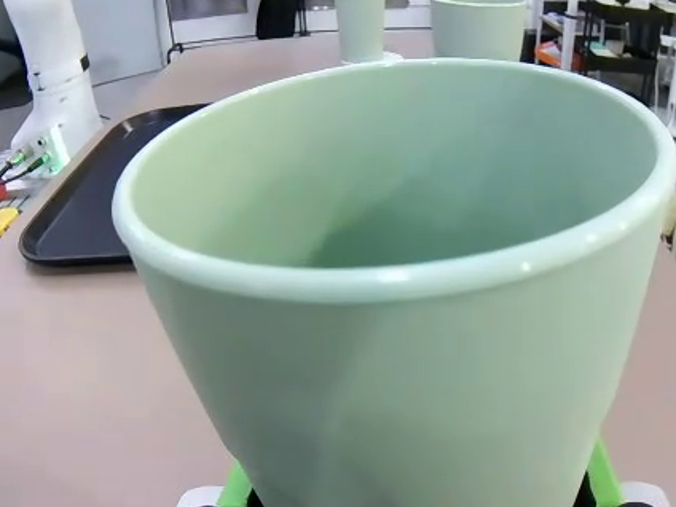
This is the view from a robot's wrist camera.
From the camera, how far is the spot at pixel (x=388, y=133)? 11.5 cm.
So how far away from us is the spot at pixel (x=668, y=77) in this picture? 271.7 cm.
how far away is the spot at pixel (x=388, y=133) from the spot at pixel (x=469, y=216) 2.4 cm.
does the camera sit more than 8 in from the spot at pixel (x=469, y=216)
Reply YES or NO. NO.
